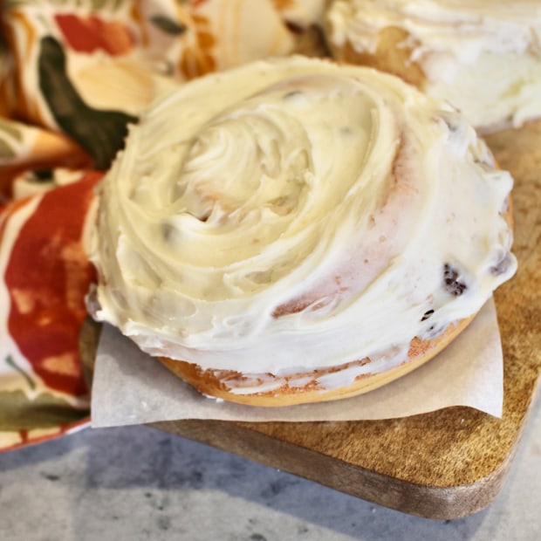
The parchment paper at (402, 397) has a depth from the camera of 0.286 metres.
Point (254, 424) appears at a camera distance of 0.289 metres.
The depth of the frosted cinnamon roll at (298, 231) is 0.267 metres.
The image puts point (143, 304) at a depth of 0.274 metres.
Measured from the camera, point (420, 51) is 0.335 metres away.
Point (126, 246) appears at a camera distance of 0.281 metres.
A straight line from the parchment paper at (402, 397) to the frosted cinnamon roll at (298, 231) would be 0.056 metres long.
